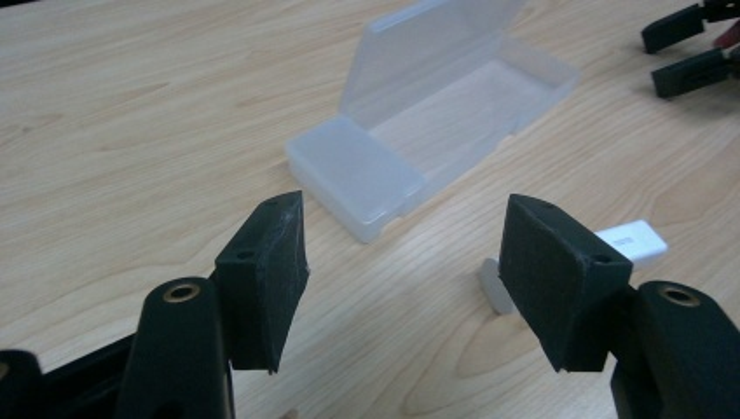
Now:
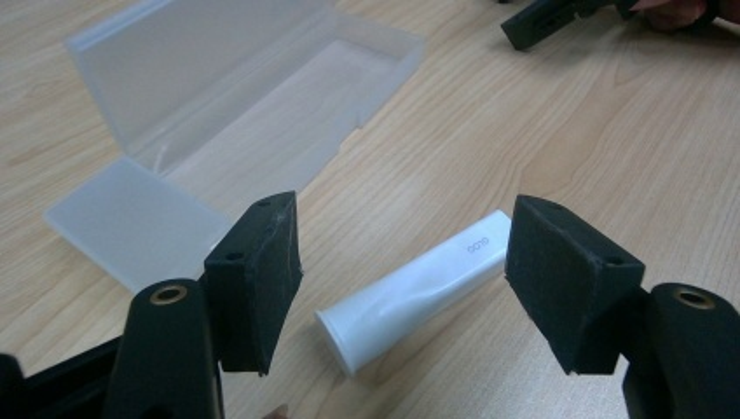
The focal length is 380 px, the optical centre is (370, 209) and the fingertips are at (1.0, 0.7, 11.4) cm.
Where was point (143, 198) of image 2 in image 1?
[359, 147]
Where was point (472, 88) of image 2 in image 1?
[614, 121]
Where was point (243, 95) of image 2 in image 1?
[420, 88]
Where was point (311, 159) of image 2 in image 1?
[476, 150]
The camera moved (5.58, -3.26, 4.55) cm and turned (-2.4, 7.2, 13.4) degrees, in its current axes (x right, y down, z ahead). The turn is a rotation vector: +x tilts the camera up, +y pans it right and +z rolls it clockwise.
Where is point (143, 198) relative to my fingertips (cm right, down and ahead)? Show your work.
Match in image 1: (359, 147)
Lens distortion: small
With the camera's turn undone = (359, 147) rotated by (2.4, -7.2, -13.4) degrees = (295, 140)
Disparity in x = 295 - 143 = 152 px
Pixels from centre = 295 - 370 = -75 px
Depth = (focal length * move right - pixels from centre * move ahead) / disparity = (380 * 5.58 - (-75) * 4.55) / 152 = (2120.4 - (-341.25)) / 152 = 2461.65 / 152 = 16.2 cm
Right of the camera = (x - centre x) * depth / focal length = (143 - 370) * 16.2 / 380 = -9.7 cm
Down from the camera = (y - centre y) * depth / focal length = (198 - 209) * 16.2 / 380 = -0.5 cm
From the fingertips = (right, down, depth) - fingertips = (-9.7, -0.5, 16.2) - (1.0, 0.7, 11.4) = (-10.7, -1.2, 4.8) cm
Would the fingertips close on that exact spot? no
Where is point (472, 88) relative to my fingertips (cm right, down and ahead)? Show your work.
Match in image 1: (614, 121)
Lens distortion: small
With the camera's turn undone = (614, 121) rotated by (2.4, -7.2, -13.4) degrees = (528, 64)
Disparity in x = 528 - 472 = 56 px
Pixels from centre = 528 - 370 = 158 px
Depth = (focal length * move right - pixels from centre * move ahead) / disparity = (380 * 5.58 - 158 * 4.55) / 56 = (2120.4 - 718.9) / 56 = 1401.5 / 56 = 25.0 cm
Right of the camera = (x - centre x) * depth / focal length = (472 - 370) * 25.0 / 380 = 6.7 cm
Down from the camera = (y - centre y) * depth / focal length = (88 - 209) * 25.0 / 380 = -8.0 cm
From the fingertips = (right, down, depth) - fingertips = (6.7, -8.0, 25.0) - (1.0, 0.7, 11.4) = (5.7, -8.7, 13.6) cm
Would the fingertips close on that exact spot? no
